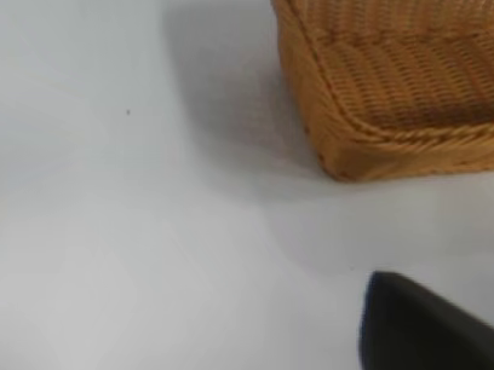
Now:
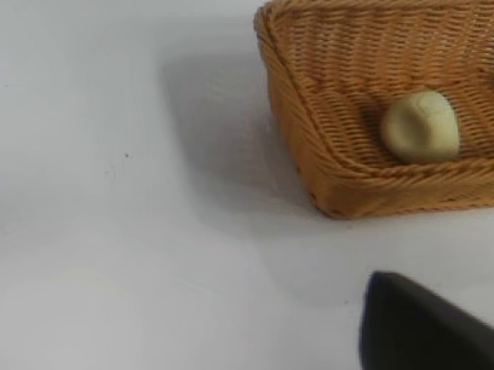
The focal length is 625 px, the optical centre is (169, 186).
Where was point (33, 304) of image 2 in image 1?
[31, 266]
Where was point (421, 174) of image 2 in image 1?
[437, 139]
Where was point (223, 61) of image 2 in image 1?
[230, 8]
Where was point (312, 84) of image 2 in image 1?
[324, 35]
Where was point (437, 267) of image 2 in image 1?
[446, 232]
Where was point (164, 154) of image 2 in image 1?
[166, 109]
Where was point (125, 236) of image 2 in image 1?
[125, 196]
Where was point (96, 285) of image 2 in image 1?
[95, 248]
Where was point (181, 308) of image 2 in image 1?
[182, 273]
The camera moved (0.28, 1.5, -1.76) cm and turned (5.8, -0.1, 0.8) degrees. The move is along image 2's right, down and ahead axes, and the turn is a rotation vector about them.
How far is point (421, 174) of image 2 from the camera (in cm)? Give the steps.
Match in image 1: (437, 139)
Lens distortion: small
Corrected for the turn = (437, 139) rotated by (-5.8, 0.1, -0.8) degrees = (437, 199)
Disparity in y = 199 − 174 = 25 px
Pixels from centre = 199 − 186 = 13 px
Depth = (focal length × move down − pixels from centre × move ahead) ÷ disparity = (625 × 1.5 − 13 × (-1.76)) ÷ 25 = (937.5 − (-22.88)) ÷ 25 = 960.38 ÷ 25 = 38.4 cm
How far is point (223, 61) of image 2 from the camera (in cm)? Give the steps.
Match in image 1: (230, 8)
Lens distortion: small
Corrected for the turn = (230, 8) rotated by (-5.8, 0.1, -0.8) degrees = (228, 74)
Disparity in y = 74 − 61 = 13 px
Pixels from centre = 74 − 186 = -112 px
Depth = (focal length × move down − pixels from centre × move ahead) ÷ disparity = (625 × 1.5 − (-112) × (-1.76)) ÷ 13 = (937.5 − 197.12) ÷ 13 = 740.38 ÷ 13 = 57.0 cm
